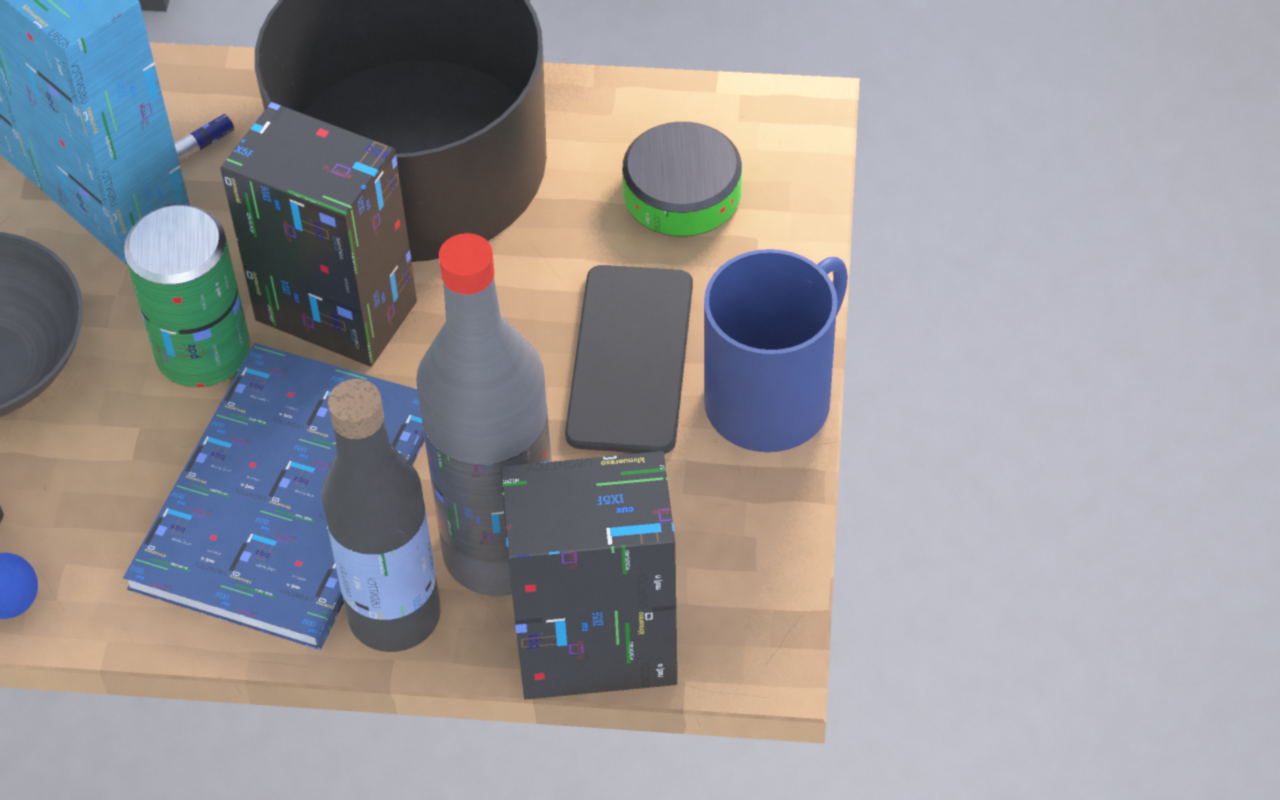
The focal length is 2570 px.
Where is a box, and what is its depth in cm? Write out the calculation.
Position in the image: (592, 574)
Edges: (511, 583), (675, 567)
Apparent size = √((675 − 511)² + (583 − 567)²) = 165 px
Real size ≈ 9.6 cm
Depth = focal length × real size ÷ apparent size = 2570 × 9.6 ÷ 165 = 149.5 cm
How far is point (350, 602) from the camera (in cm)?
159.6
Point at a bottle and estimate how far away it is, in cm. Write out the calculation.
Position in the image: (478, 415)
Edges: (422, 421), (546, 407)
Apparent size = √((546 − 422)² + (421 − 407)²) = 125 px
Real size ≈ 7.4 cm
Depth = focal length × real size ÷ apparent size = 2570 × 7.4 ÷ 125 = 152.1 cm
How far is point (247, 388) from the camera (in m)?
1.733
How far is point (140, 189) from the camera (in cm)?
177.7
